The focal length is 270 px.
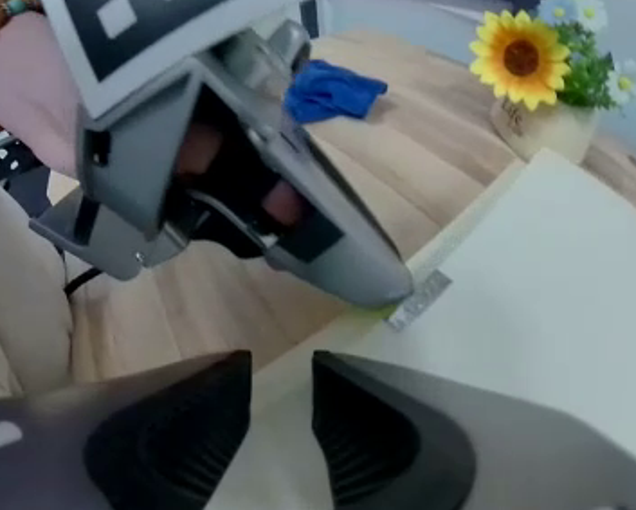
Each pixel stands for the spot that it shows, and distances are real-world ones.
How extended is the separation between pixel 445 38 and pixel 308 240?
36.63 inches

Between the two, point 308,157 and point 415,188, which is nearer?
point 308,157

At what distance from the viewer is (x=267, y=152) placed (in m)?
0.087

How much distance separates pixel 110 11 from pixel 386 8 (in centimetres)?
106.2

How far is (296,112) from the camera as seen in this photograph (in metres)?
0.319

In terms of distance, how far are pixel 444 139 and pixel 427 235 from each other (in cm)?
14.5

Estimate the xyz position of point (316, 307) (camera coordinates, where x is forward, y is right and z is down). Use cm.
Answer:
(19.9, -0.1, 3.8)

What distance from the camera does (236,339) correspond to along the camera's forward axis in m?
0.188

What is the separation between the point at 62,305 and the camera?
0.600 ft

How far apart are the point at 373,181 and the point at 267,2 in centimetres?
22.2

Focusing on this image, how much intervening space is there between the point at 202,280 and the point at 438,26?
37.42 inches

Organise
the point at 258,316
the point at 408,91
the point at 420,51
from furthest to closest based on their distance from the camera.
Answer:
the point at 420,51, the point at 408,91, the point at 258,316

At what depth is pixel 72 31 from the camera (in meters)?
0.045

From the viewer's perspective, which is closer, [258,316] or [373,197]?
[258,316]

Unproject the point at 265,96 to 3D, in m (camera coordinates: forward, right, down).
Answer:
(0.092, -0.019, -0.061)

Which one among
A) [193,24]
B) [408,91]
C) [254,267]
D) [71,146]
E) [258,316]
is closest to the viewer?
[193,24]

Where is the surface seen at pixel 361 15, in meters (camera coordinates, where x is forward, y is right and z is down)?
(0.796, 0.192, -0.896)

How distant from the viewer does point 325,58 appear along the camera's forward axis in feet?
1.450

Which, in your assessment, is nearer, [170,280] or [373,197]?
[170,280]

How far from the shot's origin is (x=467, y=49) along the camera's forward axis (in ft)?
2.026

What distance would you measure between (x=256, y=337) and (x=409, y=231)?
0.494ft

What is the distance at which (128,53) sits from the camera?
0.052 m

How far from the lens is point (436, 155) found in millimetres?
276
